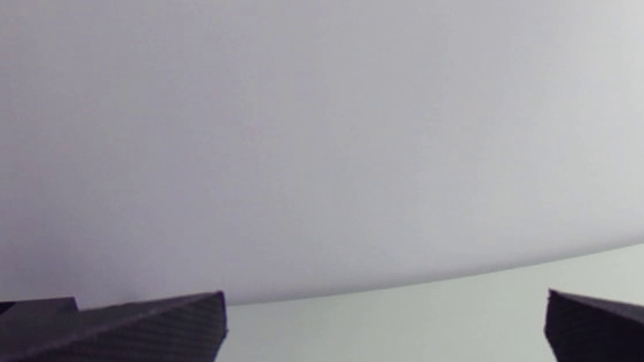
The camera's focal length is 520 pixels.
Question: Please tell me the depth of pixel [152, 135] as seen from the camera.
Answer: 0.798 metres

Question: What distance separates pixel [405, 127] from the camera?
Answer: 0.772 metres

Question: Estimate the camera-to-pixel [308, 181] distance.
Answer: 0.802 metres

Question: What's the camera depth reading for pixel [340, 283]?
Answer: 0.835 metres

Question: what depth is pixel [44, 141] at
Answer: 0.809 metres

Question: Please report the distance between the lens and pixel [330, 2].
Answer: 0.736 metres

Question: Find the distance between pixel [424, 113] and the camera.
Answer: 0.764 metres

